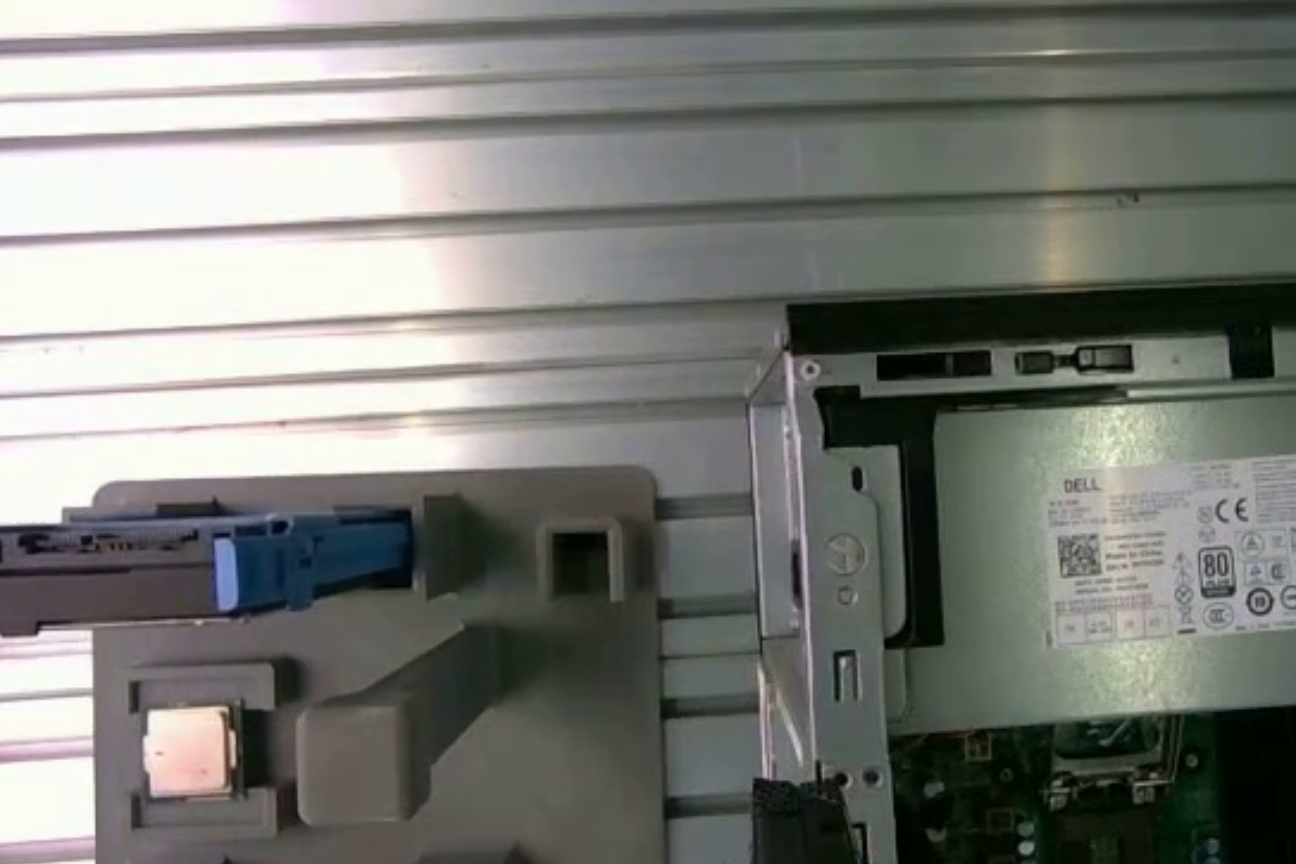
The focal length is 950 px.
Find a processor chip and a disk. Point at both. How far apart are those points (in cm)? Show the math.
Processor chip: pixel (187, 755), depth: about 34.5 cm
Disk: pixel (196, 574), depth: about 21.7 cm
Difference in the image plane: about 11.6 cm
Depth difference = 34.5 - 21.7 = 12.8 cm
Distance = sqrt(difference in the image plane^2 + depth difference^2) = sqrt(11.6^2 + 12.8^2) = 17.3 cm
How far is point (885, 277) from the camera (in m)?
0.38
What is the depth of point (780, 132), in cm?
38.4
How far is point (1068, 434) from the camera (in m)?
0.23
